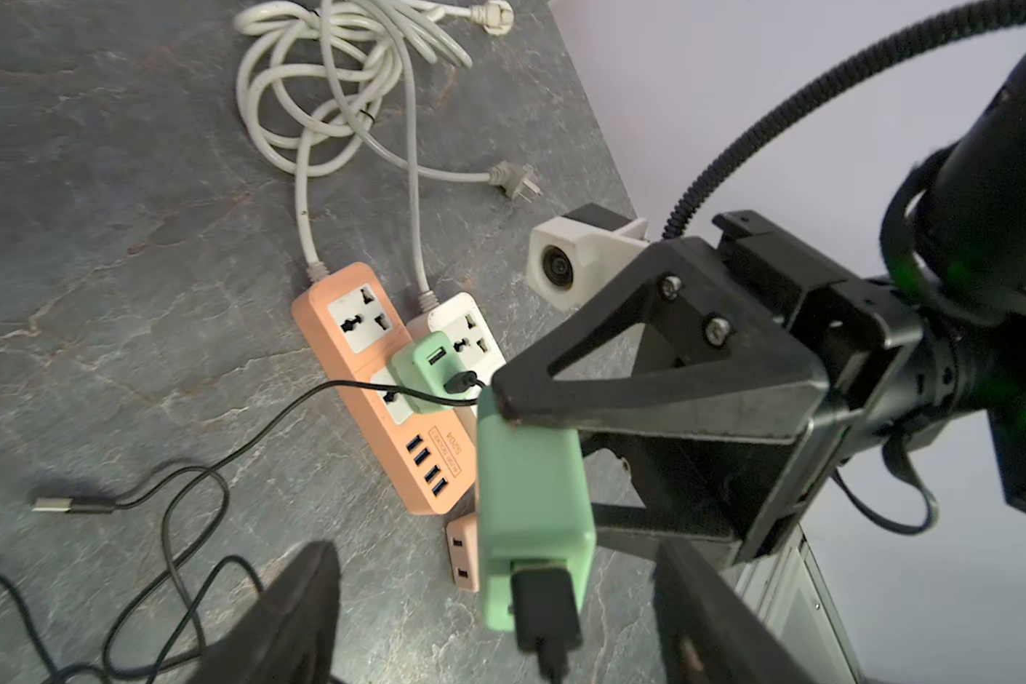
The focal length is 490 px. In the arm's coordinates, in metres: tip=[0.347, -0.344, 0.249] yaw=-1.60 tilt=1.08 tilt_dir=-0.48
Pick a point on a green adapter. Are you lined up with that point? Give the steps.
Green adapter: pixel (533, 488)
Spot straight below the gripper: (215, 554)
Offset right in the image ≈ 0.013 m
Offset up in the image ≈ 0.014 m
Image right, in the arm's axes = (cos(yaw), sin(yaw)) = (cos(-1.60), sin(-1.60)) = (-0.029, -1.000)
Image up, in the arm's axes = (-sin(yaw), cos(yaw)) = (1.000, -0.029)
Move = offset right * image right + offset up * image up = 0.013 * (-0.029, -1.000) + 0.014 * (1.000, -0.029) = (0.014, -0.013) m
New position = tip + move = (0.347, -0.344) + (0.014, -0.013) = (0.361, -0.357) m
Length of the move = sqrt(0.014^2 + (-0.013)^2) = 0.019 m
Lined up (within 0.02 m)? 0.019 < 0.02, so yes
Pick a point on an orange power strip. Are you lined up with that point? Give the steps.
Orange power strip: pixel (344, 312)
Spot straight below the gripper: (215, 554)
Offset right in the image ≈ 0.038 m
Offset up in the image ≈ 0.126 m
Image right, in the arm's axes = (cos(yaw), sin(yaw)) = (cos(-1.60), sin(-1.60)) = (-0.029, -1.000)
Image up, in the arm's axes = (-sin(yaw), cos(yaw)) = (1.000, -0.029)
Move = offset right * image right + offset up * image up = 0.038 * (-0.029, -1.000) + 0.126 * (1.000, -0.029) = (0.125, -0.042) m
New position = tip + move = (0.347, -0.344) + (0.125, -0.042) = (0.472, -0.386) m
Length of the move = sqrt(0.125^2 + (-0.042)^2) = 0.132 m
Lined up (within 0.02 m)? 0.132 >= 0.02, so no
